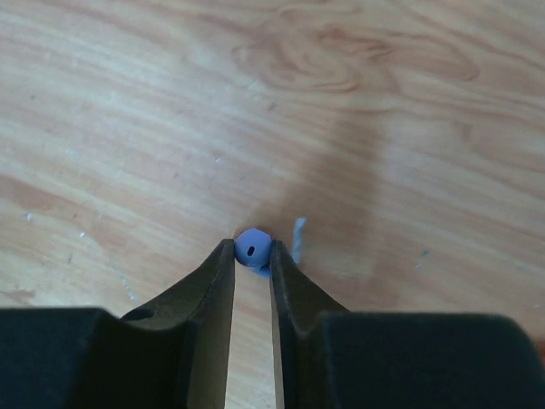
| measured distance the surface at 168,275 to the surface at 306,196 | 8 centimetres |
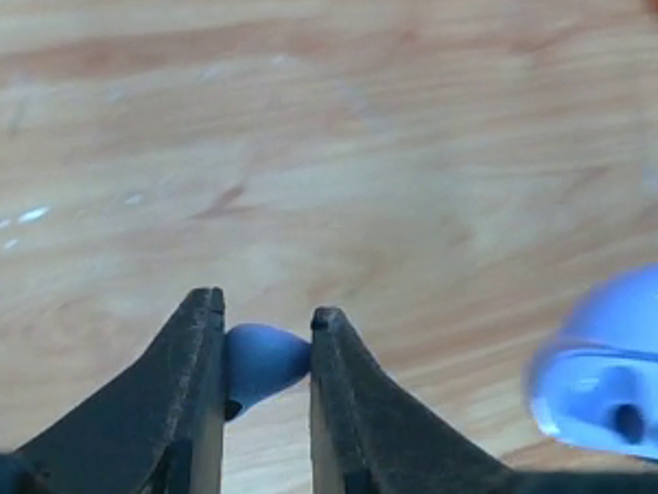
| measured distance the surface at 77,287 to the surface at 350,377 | 23 centimetres |
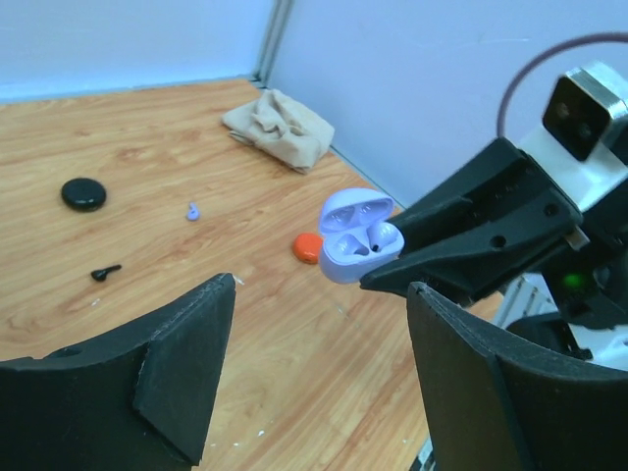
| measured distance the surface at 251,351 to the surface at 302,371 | 6 centimetres |
